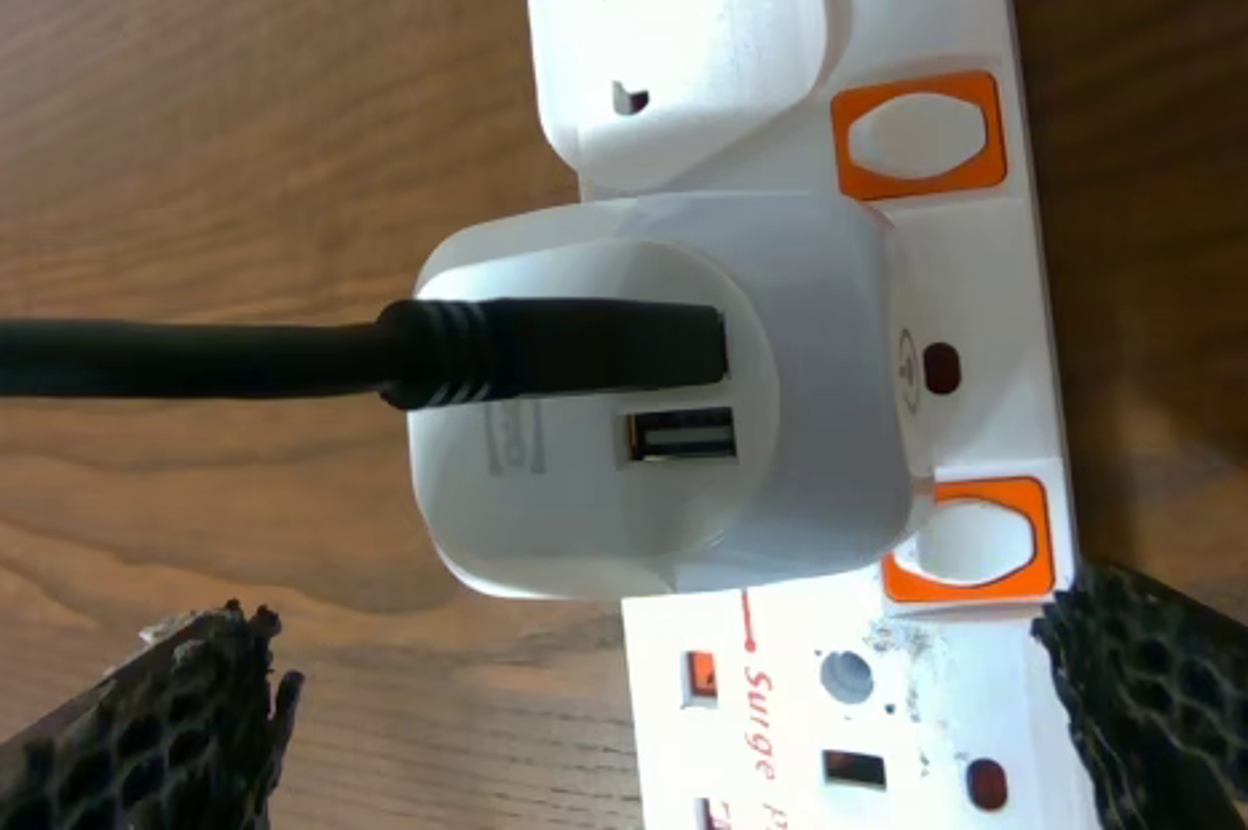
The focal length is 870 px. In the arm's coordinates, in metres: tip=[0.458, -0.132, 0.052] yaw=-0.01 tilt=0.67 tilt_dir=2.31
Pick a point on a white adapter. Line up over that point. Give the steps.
White adapter: at (641, 493)
Going straight down, the gripper lands at: (758, 585)
Error right in the picture ≈ -0.001 m
Error up in the picture ≈ 0.018 m
Picture right, in the arm's axes = (cos(yaw), sin(yaw)) = (cos(-0.01), sin(-0.01)) = (1.000, -0.010)
Picture up, in the arm's axes = (-sin(yaw), cos(yaw)) = (0.010, 1.000)
Move = error right × picture right + error up × picture up = -0.001 × (1.000, -0.010) + 0.018 × (0.010, 1.000) = (-0.001, 0.018) m
Goal = tip + move = (0.458, -0.132) + (-0.001, 0.018) = (0.457, -0.114) m
Distance to move = √((-0.001)² + 0.018²) = 0.018 m
Already lined up (within 0.02 m)? 0.018 < 0.02, so yes
